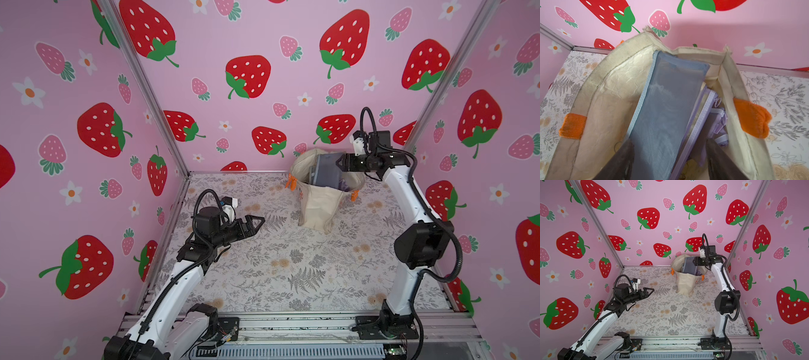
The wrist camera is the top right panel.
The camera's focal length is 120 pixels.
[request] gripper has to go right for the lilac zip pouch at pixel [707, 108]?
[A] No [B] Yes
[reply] [B]
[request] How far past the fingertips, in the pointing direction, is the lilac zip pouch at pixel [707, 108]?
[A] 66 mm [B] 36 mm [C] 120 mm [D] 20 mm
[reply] [C]
